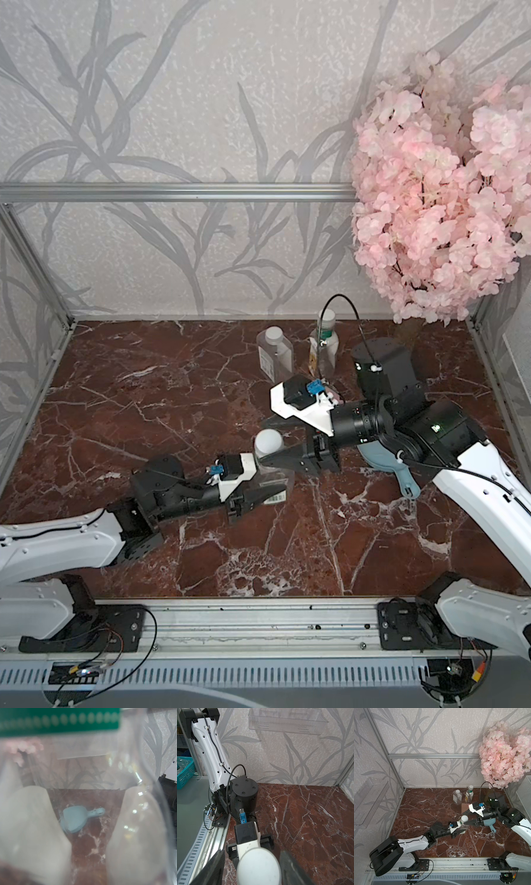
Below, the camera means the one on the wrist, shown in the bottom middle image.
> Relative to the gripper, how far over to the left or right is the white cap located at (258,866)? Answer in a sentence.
The side-to-side move that centers the gripper on the white cap located at (258,866) is 0.6 centimetres right.
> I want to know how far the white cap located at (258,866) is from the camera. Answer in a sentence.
The z-distance from the camera to the white cap located at (258,866) is 8.8 centimetres.
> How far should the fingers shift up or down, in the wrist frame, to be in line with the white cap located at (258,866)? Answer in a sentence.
From the hand camera's perspective, the white cap located at (258,866) is offset from the gripper centerline by 0.2 centimetres down.
